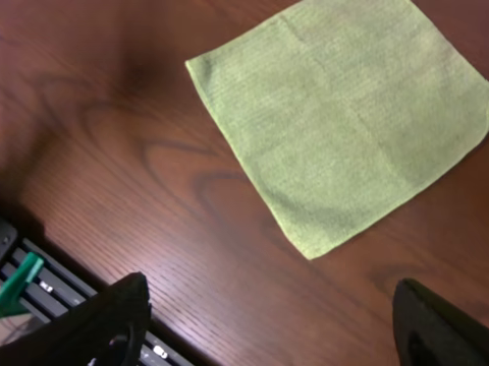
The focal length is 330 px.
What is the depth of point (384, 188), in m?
0.375
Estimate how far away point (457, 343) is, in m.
0.062
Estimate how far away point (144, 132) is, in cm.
43.5
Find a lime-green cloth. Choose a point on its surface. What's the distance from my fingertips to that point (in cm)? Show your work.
Where the fingertips would meet: pixel (268, 302), depth ≈ 9.5 cm
Lime-green cloth: pixel (351, 106), depth ≈ 40.5 cm
Ahead = object depth − fingertip depth = 40.5 − 9.5 = 31.0 cm
Right of the fingertips ≈ 10.2 cm
Down from the fingertips ≈ -12.7 cm
Straight-line distance = √(ahead² + right² + down²) = √(31.0² + 10.2² + (-12.7)²) = 35.0 cm
